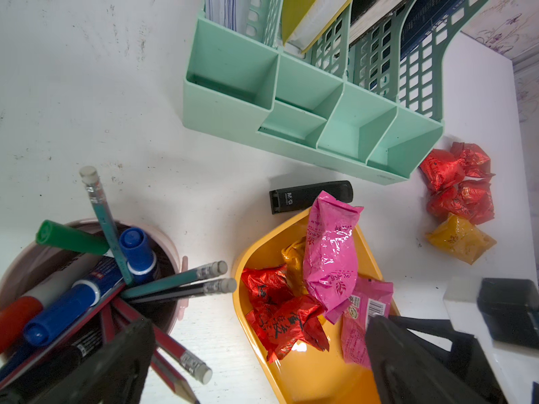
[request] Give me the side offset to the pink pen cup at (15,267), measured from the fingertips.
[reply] Roughly 0.138 m left for the pink pen cup at (15,267).
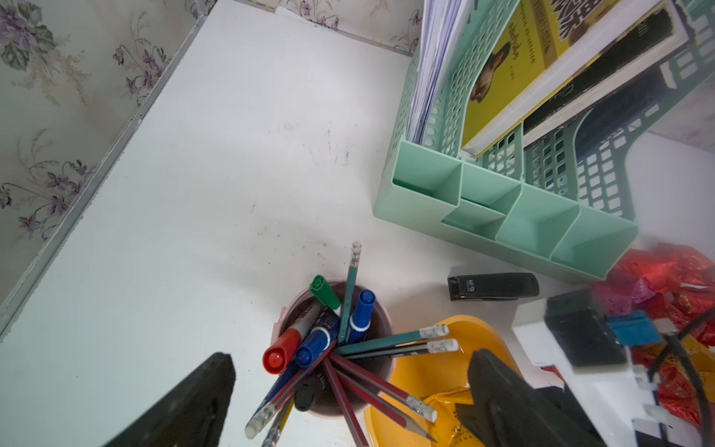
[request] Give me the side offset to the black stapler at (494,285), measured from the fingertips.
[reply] Roughly 0.181 m right for the black stapler at (494,285).
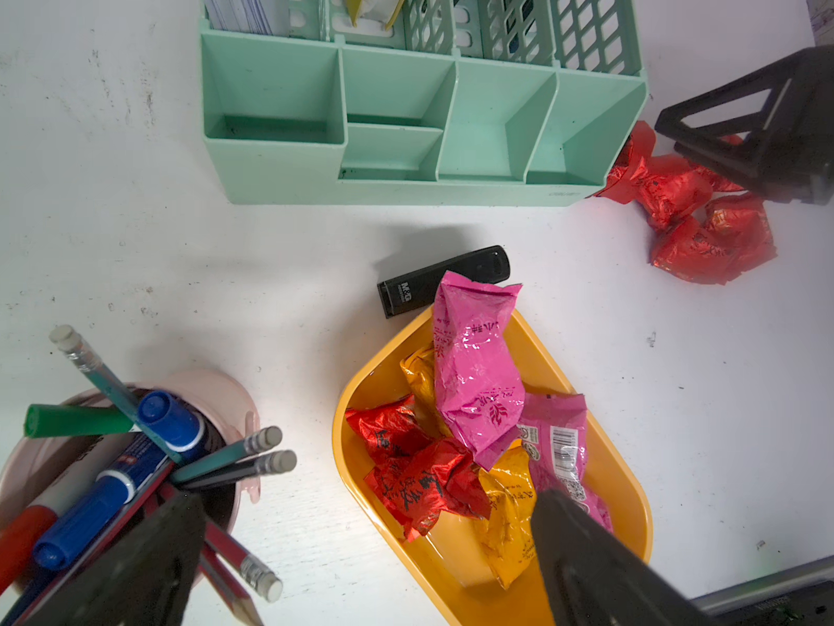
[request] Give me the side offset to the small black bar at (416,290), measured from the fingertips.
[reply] Roughly 0.036 m right for the small black bar at (416,290).
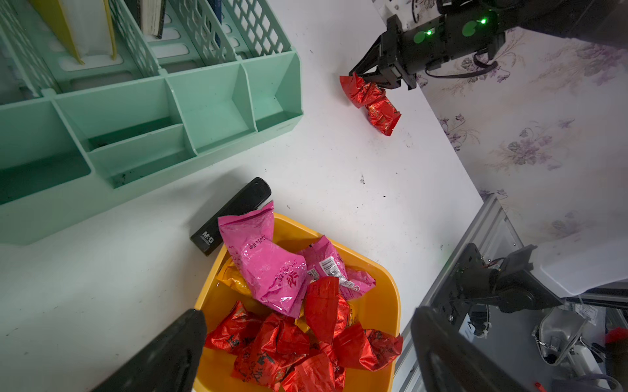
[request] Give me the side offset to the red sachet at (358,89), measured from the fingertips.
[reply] Roughly 0.088 m right for the red sachet at (358,89).
